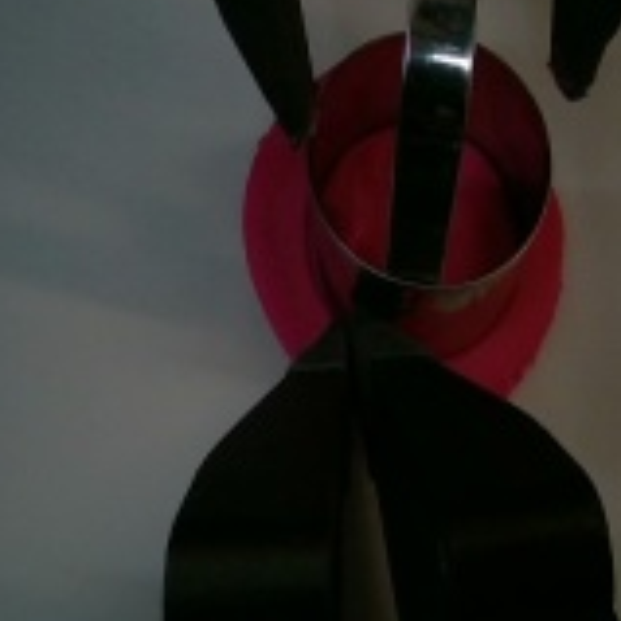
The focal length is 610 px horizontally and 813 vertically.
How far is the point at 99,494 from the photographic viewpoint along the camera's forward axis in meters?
0.157

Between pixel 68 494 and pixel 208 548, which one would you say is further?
pixel 68 494

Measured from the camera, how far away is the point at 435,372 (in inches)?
4.36

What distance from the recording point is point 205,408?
6.41 inches

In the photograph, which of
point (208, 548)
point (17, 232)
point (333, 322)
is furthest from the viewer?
point (17, 232)

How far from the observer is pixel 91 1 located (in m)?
0.212

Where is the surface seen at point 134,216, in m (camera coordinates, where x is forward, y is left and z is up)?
(0.183, 0.052, 0.021)

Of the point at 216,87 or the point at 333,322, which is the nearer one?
the point at 333,322

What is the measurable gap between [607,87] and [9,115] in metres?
0.192

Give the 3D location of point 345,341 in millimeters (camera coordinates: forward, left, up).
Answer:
(128, -7, -5)

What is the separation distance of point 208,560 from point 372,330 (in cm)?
6.7

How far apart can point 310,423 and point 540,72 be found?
14.2 centimetres

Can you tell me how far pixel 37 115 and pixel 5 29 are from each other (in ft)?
0.109

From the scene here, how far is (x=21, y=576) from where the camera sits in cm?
15.2

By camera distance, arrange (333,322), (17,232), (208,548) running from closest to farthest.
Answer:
(208,548) < (333,322) < (17,232)

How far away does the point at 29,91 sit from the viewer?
200 mm

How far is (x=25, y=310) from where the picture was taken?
0.175 meters

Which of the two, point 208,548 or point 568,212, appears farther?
point 568,212

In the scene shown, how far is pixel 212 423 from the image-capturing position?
0.161 metres

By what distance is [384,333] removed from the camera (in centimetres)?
13.0

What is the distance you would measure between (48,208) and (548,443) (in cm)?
15.5

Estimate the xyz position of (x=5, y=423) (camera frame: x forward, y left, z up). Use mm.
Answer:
(165, 79, -22)

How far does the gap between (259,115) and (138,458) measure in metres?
0.086
